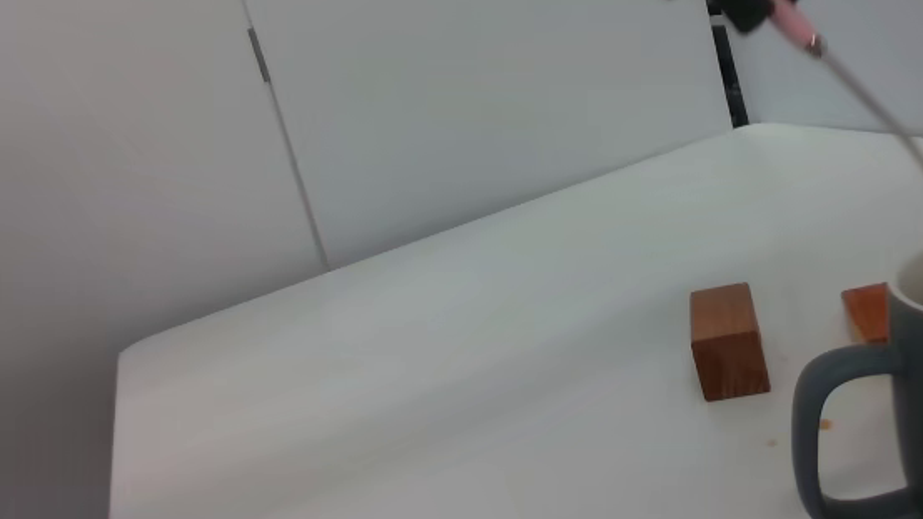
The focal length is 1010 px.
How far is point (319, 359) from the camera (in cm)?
64.0
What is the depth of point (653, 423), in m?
0.451
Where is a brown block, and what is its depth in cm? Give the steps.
Pixel: (725, 331)
Endpoints: (691, 349), (760, 336)
Size in pixels = √((760 - 691)² + (349 - 336)²) = 70 px
True size ≈ 3.0 cm
Depth = focal length · true size / size in pixels = 1010 · 3.0 / 70 = 43.3 cm
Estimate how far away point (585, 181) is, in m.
0.935
